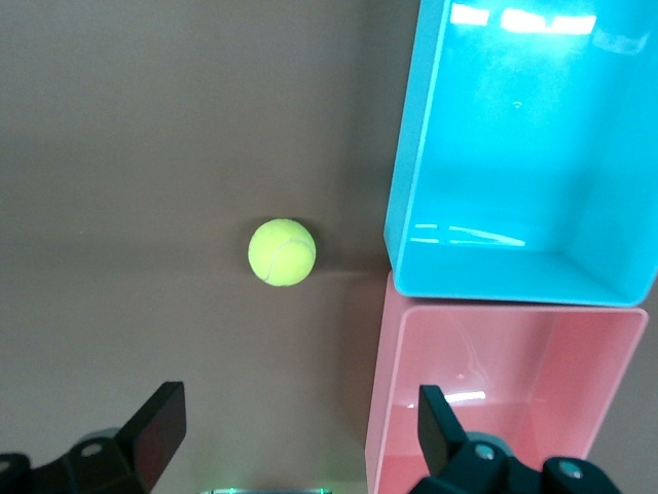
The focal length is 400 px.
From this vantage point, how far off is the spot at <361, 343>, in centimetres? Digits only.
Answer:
48.4
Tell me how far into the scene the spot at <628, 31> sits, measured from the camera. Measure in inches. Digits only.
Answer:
14.5
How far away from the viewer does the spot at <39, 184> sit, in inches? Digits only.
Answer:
15.0
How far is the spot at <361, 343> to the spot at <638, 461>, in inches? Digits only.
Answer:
19.9
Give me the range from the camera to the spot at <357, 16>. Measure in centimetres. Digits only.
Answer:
34.6
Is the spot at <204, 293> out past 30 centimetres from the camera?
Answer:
yes
